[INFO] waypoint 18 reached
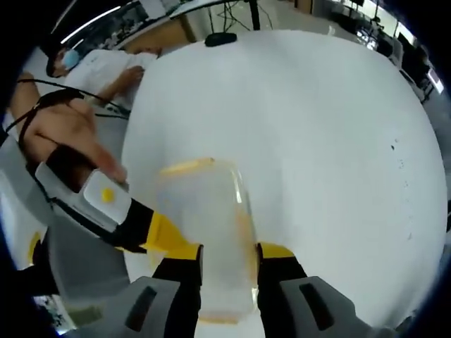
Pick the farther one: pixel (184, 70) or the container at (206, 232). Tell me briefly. Pixel (184, 70) lies farther out.
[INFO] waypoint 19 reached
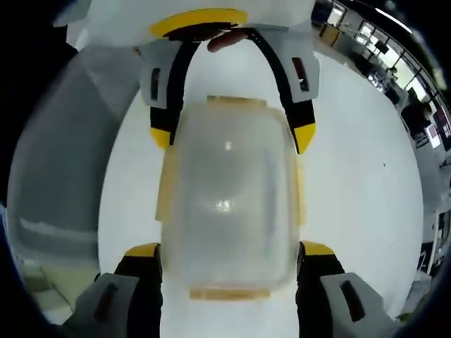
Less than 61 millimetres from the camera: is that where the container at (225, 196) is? no
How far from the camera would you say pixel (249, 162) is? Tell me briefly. 155 millimetres.
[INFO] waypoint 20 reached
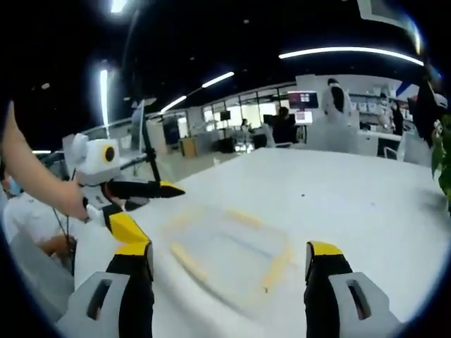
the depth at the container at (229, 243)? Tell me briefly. Its depth is about 260 millimetres.
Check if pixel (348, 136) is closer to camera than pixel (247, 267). no
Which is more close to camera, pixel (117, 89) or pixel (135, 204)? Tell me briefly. The nearer one is pixel (135, 204).
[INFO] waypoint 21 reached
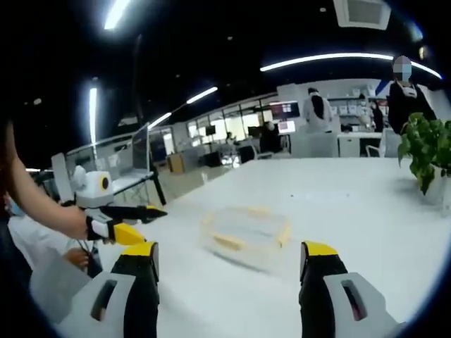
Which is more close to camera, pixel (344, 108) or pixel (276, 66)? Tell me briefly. Pixel (276, 66) is the nearer one.
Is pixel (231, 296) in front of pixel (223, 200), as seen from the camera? yes
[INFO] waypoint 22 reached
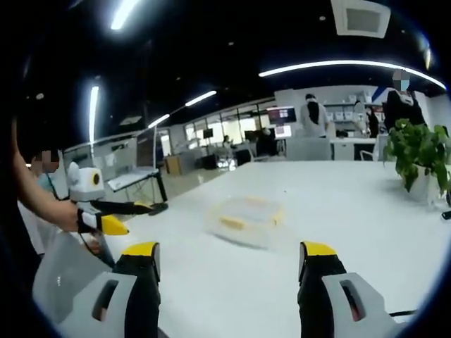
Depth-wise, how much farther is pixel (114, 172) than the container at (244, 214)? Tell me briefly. Approximately 3686 millimetres.
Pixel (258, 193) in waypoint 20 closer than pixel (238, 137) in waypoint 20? yes
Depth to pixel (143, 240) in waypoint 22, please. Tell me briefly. Close to 375 millimetres.
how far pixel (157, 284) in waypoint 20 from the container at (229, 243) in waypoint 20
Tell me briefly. Around 153 millimetres, point to point.
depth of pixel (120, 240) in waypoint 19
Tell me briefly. Its depth is about 154 millimetres.
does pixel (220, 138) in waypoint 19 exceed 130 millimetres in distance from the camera yes
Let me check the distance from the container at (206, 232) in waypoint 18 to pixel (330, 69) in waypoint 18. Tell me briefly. It comes to 440 millimetres.
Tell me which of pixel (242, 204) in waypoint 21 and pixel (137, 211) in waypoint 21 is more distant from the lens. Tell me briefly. The farther one is pixel (242, 204) in waypoint 21.
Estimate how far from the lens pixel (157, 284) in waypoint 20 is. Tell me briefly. That's 173 millimetres.
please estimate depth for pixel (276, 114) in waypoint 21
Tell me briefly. About 2957 millimetres.
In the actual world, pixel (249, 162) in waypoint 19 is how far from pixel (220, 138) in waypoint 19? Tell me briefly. Around 41 millimetres, point to point.
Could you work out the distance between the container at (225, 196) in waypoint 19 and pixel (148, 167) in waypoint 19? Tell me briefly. Somewhere around 121 millimetres.
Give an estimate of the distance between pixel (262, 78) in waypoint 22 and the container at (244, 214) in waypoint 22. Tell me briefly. Just about 4775 millimetres.
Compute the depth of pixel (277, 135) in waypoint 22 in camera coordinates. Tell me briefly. 3178 millimetres from the camera.
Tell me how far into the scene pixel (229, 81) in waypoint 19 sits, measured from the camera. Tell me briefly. 247 millimetres, roughly.
